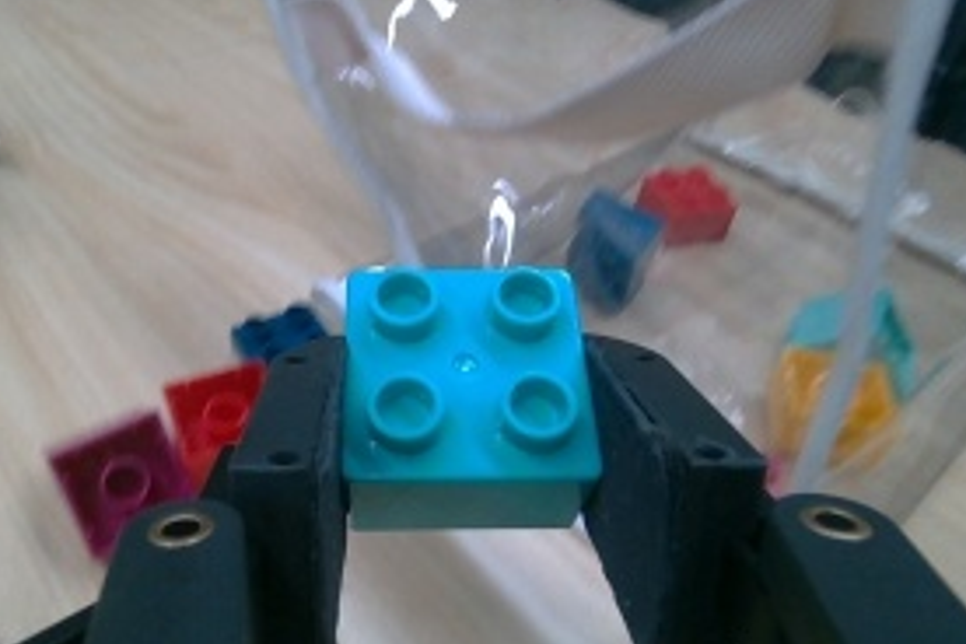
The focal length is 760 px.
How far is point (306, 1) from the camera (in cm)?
22.7
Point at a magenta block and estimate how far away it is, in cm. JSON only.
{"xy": [120, 474], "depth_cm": 21.3}
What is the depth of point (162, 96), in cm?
41.0
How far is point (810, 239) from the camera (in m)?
0.352
